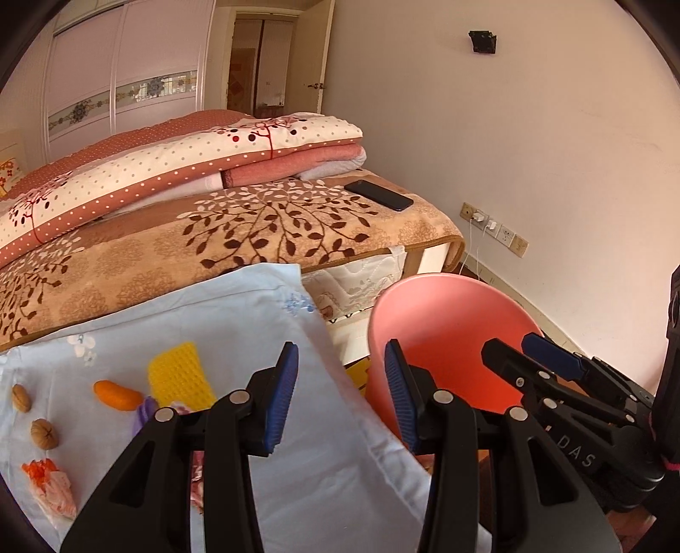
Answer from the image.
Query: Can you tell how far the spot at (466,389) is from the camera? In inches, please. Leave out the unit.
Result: 14.4
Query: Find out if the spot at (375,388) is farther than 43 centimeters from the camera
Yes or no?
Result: no
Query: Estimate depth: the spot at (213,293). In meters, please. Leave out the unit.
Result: 0.290
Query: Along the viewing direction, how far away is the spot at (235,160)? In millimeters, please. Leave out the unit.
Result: 481
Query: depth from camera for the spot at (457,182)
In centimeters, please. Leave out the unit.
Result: 128.5
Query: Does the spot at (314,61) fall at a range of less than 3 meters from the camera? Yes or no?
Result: yes
